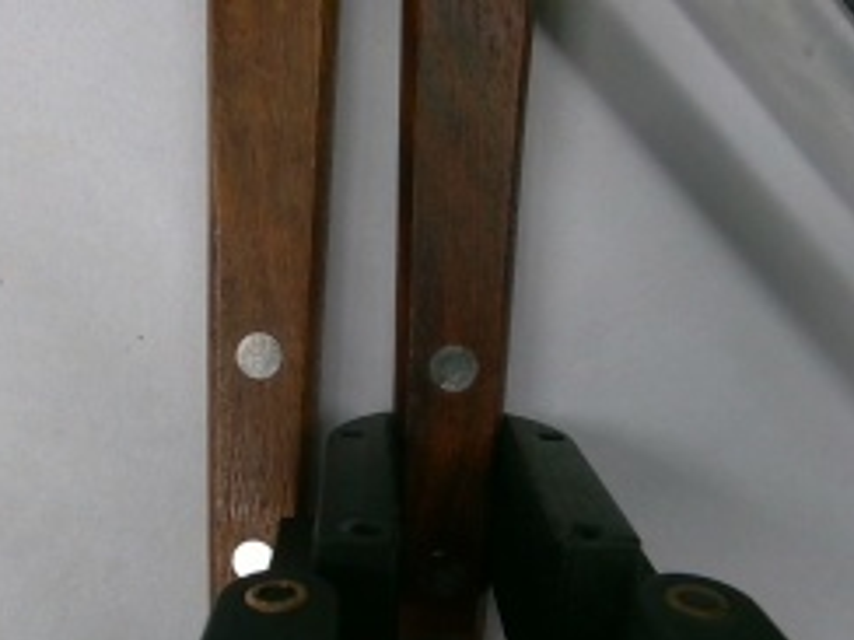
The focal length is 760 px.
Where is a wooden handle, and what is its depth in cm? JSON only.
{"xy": [271, 36], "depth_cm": 7.4}
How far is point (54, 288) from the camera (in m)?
0.10
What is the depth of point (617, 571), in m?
0.07
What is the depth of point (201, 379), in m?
0.10
